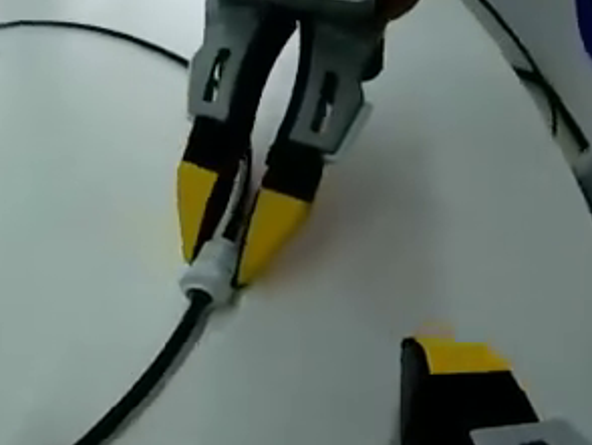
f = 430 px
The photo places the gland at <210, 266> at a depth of 18.8cm.
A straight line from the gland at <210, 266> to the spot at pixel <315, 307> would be 5.3cm long.
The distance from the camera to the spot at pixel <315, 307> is 19.9cm.
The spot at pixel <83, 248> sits 19.9cm from the camera.
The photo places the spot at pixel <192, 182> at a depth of 19.2cm.
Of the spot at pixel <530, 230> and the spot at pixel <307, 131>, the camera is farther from the spot at pixel <530, 230>.
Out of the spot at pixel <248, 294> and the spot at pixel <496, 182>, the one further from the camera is the spot at pixel <496, 182>.
